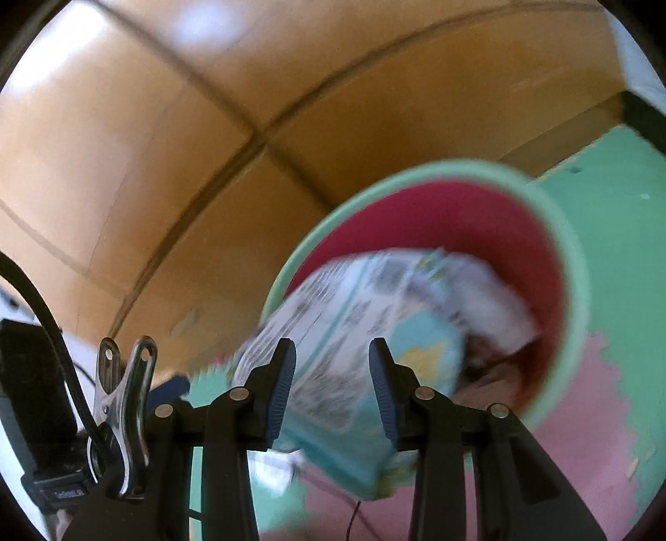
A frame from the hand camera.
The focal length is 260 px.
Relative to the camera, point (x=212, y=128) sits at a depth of 0.215 m.
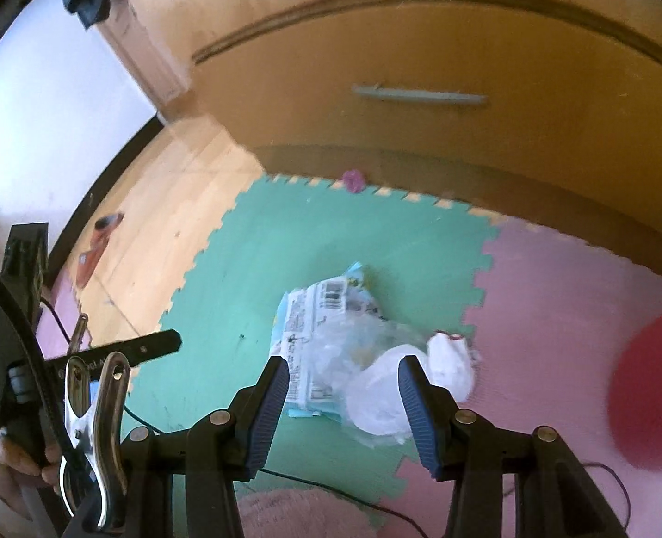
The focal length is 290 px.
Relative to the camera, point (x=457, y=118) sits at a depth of 0.262 m.
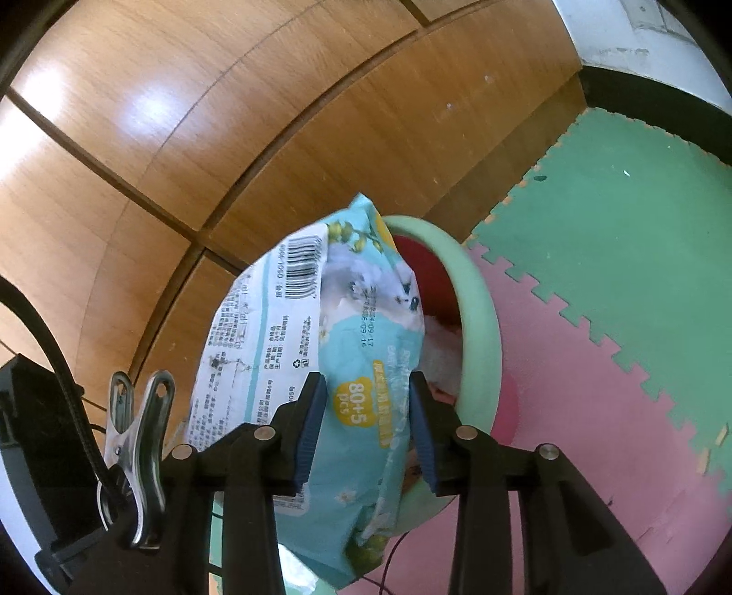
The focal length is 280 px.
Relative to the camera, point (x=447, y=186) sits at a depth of 0.370 m.
